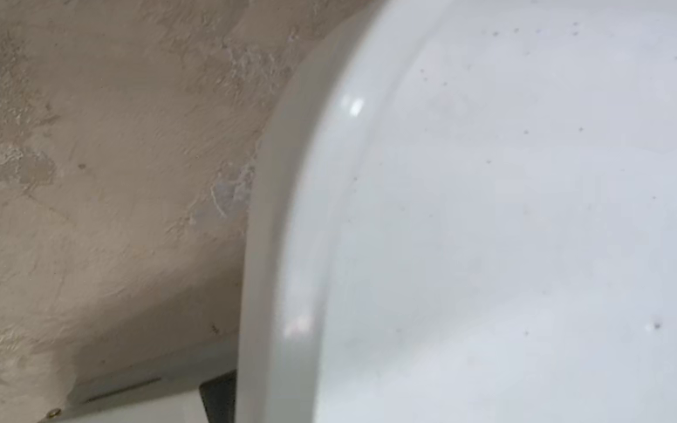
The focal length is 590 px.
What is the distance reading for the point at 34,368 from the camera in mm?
249

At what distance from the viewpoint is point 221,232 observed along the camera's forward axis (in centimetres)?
23.5

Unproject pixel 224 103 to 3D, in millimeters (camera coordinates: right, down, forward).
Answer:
(-47, -41, 232)

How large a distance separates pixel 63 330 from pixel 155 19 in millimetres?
131

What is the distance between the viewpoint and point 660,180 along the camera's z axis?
0.497 feet

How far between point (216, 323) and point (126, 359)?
44mm

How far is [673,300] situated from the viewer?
6.32 inches

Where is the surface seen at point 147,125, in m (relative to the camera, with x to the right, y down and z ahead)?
(-0.081, -0.034, 0.237)

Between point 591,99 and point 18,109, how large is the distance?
8.86 inches

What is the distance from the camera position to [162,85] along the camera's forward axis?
235 millimetres

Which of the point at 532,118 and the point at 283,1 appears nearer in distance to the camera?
the point at 532,118

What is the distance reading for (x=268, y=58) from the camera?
0.753 ft

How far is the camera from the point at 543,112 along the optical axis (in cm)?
13.6

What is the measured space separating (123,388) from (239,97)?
12.2 centimetres

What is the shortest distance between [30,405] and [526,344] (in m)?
0.214

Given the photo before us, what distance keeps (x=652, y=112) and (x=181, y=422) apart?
159 millimetres

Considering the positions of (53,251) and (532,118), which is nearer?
(532,118)

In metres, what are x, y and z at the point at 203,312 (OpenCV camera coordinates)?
(-0.057, 0.038, 0.237)

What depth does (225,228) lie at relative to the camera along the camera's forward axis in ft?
0.771

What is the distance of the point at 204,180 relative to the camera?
0.235 meters
